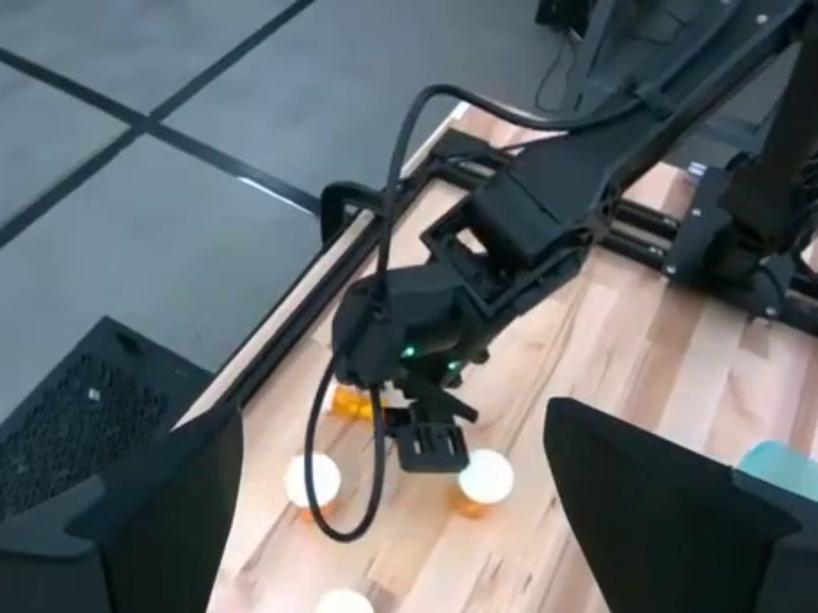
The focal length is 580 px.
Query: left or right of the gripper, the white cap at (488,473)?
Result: right
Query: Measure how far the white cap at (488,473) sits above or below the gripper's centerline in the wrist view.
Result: 222 mm down
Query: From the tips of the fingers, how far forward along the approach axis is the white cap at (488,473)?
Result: 309 mm
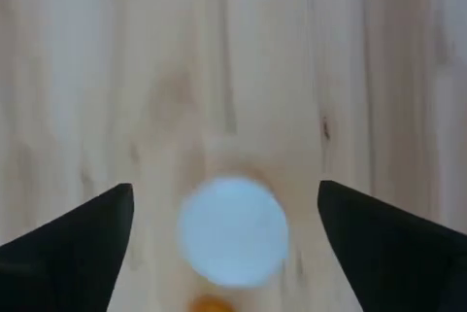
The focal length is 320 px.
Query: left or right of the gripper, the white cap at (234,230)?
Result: right
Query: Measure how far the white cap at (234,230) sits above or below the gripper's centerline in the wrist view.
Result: 65 mm down
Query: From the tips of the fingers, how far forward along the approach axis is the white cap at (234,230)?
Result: 70 mm
